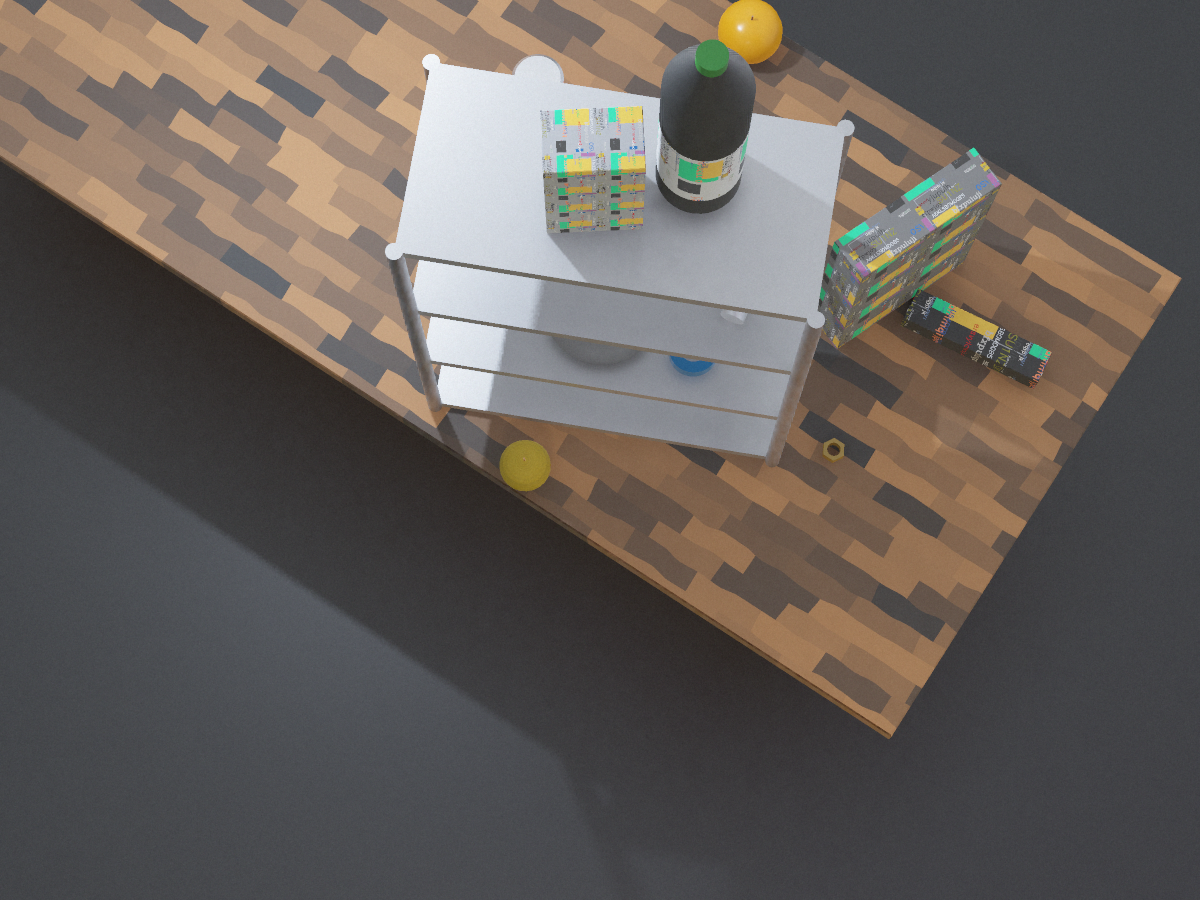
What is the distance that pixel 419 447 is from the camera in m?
3.70

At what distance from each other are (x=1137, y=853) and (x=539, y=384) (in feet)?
3.99

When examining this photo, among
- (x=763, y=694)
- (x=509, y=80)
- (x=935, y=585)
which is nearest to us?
(x=509, y=80)

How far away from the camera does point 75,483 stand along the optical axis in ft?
12.11

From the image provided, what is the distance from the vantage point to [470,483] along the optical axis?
3.69 meters

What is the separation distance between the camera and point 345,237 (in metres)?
3.11

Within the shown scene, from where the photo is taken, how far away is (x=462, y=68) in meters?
2.49

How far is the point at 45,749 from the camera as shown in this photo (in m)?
3.60

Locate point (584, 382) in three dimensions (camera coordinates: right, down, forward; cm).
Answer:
(-1.8, -7.9, 284.0)

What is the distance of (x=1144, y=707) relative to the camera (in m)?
3.61

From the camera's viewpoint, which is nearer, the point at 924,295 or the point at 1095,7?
the point at 924,295

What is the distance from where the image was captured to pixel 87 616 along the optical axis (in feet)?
11.95

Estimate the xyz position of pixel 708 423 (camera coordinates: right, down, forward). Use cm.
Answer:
(13.7, -3.3, 304.2)

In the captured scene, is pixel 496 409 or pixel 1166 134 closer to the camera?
pixel 496 409

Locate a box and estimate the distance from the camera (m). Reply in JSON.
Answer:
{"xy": [905, 247], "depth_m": 2.791}

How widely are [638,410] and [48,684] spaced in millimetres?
1121

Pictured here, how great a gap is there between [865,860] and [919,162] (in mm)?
1067

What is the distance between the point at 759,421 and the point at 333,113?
68.9 centimetres
